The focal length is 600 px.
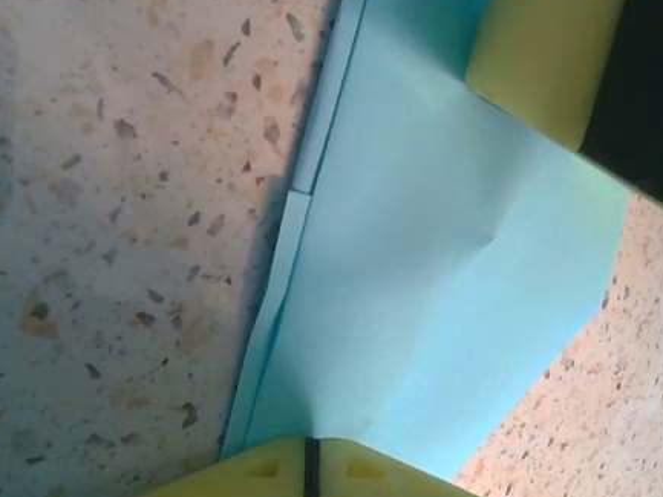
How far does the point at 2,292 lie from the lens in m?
0.064

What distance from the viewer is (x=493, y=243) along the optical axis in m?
0.115

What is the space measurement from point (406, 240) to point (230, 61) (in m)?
0.042

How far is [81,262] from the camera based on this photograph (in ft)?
0.227

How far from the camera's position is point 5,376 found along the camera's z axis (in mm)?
66

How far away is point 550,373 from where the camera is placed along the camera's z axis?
0.137 m

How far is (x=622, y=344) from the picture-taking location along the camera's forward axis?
15.6 centimetres

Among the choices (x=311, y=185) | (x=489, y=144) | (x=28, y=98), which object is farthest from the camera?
(x=489, y=144)

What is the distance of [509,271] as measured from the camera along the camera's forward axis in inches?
4.70

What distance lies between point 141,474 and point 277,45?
0.061 meters

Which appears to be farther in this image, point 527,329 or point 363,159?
point 527,329

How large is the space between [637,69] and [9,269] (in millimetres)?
70

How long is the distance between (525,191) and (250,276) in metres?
0.062

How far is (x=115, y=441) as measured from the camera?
7.6 cm

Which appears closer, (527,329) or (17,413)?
(17,413)

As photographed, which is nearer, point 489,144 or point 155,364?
point 155,364

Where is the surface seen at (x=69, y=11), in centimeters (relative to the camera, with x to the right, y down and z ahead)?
(-2.9, -2.6, 6.4)

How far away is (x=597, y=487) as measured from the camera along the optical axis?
16.2cm

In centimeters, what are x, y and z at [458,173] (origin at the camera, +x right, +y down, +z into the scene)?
(2.2, -1.3, 10.5)

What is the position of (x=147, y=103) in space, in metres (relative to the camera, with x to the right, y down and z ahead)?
(-0.022, -0.018, 0.071)

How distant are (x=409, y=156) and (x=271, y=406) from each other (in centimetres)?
4.5

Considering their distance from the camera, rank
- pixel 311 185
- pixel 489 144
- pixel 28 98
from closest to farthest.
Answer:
pixel 28 98, pixel 311 185, pixel 489 144

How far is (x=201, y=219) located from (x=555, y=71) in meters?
0.047
